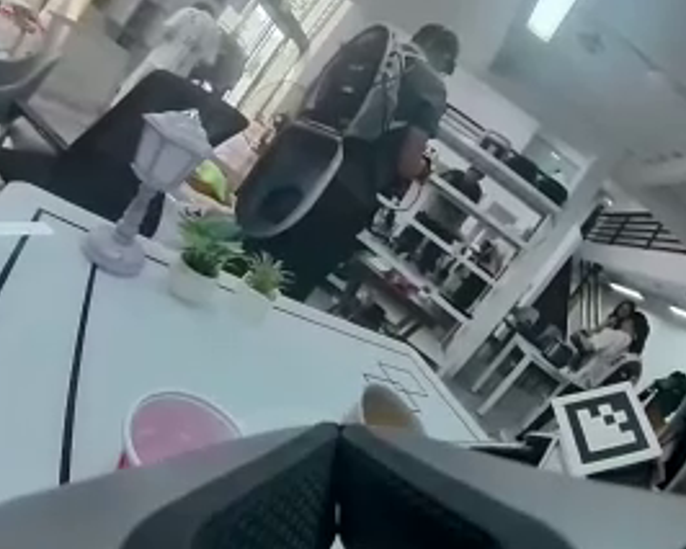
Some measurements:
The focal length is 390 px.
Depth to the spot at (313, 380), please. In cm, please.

49.0

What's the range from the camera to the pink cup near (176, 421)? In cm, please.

21.7

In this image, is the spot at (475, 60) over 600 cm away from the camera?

No

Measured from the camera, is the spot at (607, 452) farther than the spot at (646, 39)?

No

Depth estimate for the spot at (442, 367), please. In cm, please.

372.4

